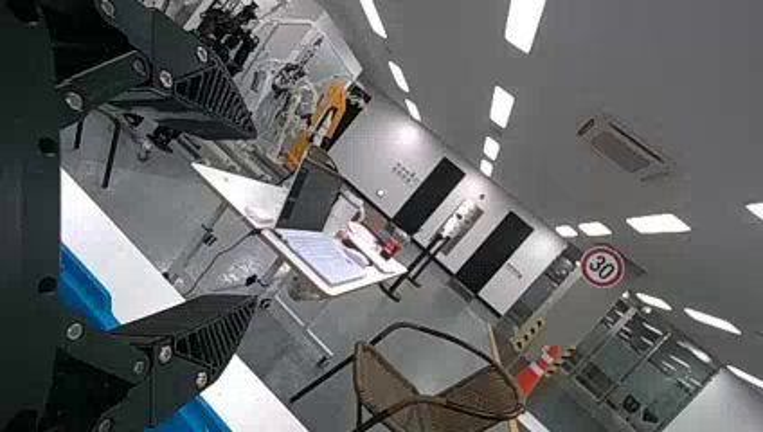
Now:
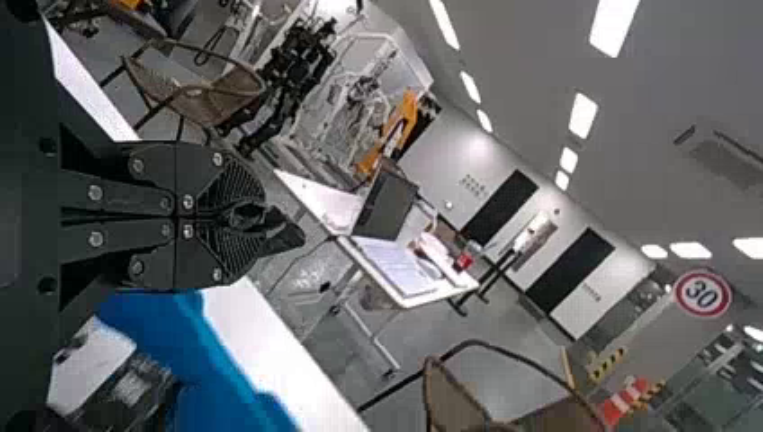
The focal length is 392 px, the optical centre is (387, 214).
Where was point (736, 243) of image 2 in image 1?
[630, 222]
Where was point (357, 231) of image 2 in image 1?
[280, 224]
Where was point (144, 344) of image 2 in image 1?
hidden
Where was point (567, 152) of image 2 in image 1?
[489, 140]
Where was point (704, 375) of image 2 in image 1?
[607, 337]
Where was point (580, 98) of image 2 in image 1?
[498, 90]
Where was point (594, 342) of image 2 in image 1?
[518, 317]
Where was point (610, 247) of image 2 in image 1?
[530, 229]
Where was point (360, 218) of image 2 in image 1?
[284, 211]
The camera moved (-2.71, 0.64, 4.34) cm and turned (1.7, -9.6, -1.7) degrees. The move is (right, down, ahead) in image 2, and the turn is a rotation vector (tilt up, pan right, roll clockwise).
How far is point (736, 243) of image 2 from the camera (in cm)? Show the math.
In image 1: (630, 222)
Lens distortion: small
Corrected for the turn = (630, 222) rotated by (-1.7, 9.6, 1.7) degrees = (732, 245)
Disparity in x = 732 - 736 = -4 px, too small to triangulate
Depth by eye ≈ 462.2 cm
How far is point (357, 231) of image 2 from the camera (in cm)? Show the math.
In image 1: (280, 224)
Lens distortion: small
Corrected for the turn = (280, 224) rotated by (-1.7, 9.6, 1.7) degrees = (348, 233)
Disparity in x = 348 - 357 = -9 px, too small to triangulate
Depth by eye ≈ 116.6 cm
